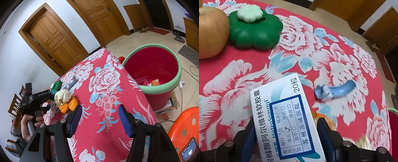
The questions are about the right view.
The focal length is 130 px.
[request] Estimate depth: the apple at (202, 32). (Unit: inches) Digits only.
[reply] 3.6
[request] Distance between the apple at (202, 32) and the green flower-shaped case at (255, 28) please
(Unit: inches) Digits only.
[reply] 3.1
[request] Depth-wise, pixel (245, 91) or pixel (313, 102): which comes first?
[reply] pixel (245, 91)
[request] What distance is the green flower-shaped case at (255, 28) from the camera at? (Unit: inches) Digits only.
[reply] 6.2
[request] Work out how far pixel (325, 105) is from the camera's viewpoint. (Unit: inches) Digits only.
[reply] 7.1
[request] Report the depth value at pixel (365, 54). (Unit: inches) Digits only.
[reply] 13.4
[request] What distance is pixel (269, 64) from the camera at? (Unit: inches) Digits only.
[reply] 6.7
